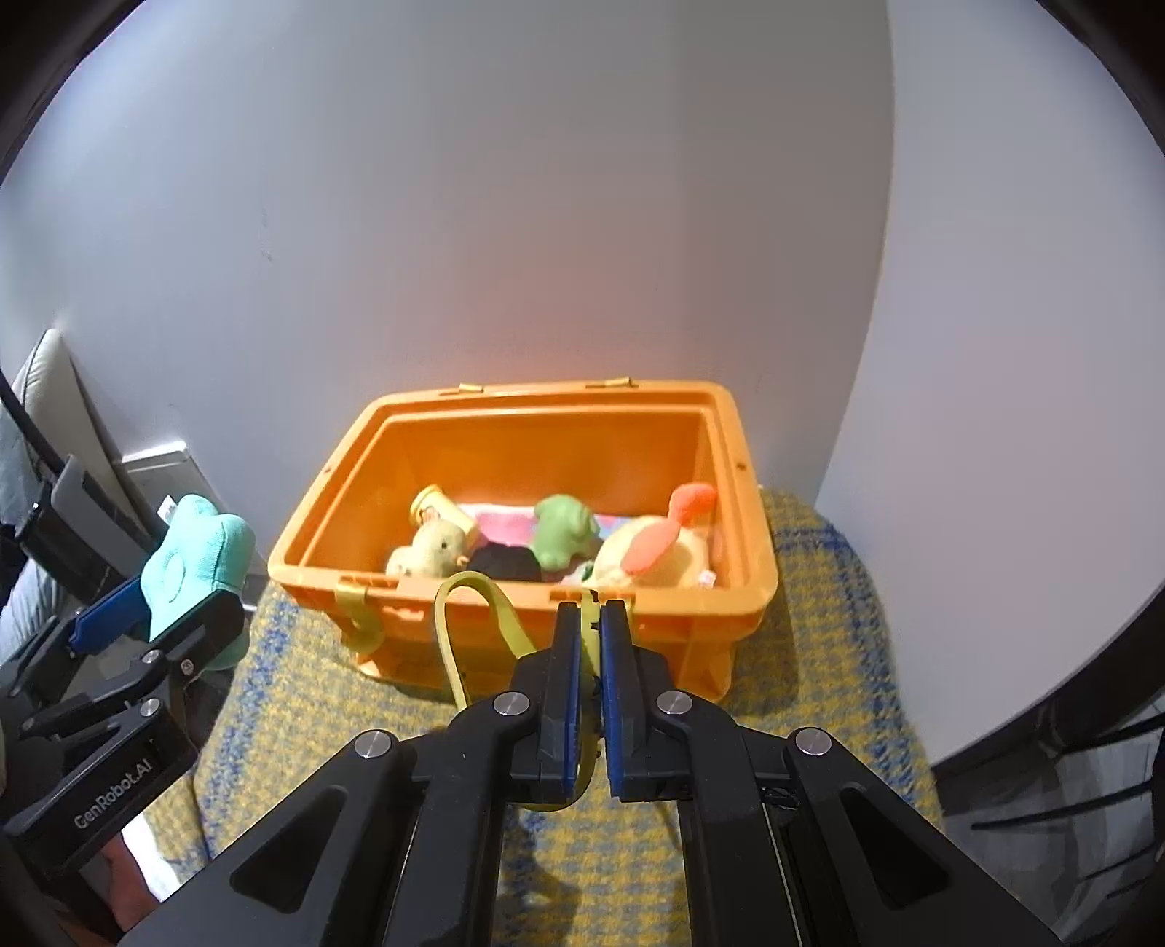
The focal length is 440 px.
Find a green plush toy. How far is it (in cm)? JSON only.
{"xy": [564, 530], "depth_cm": 33.4}
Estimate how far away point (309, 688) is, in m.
0.276
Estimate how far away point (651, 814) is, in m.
0.219
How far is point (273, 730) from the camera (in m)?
0.243
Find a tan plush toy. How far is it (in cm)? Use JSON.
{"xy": [435, 553], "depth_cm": 30.4}
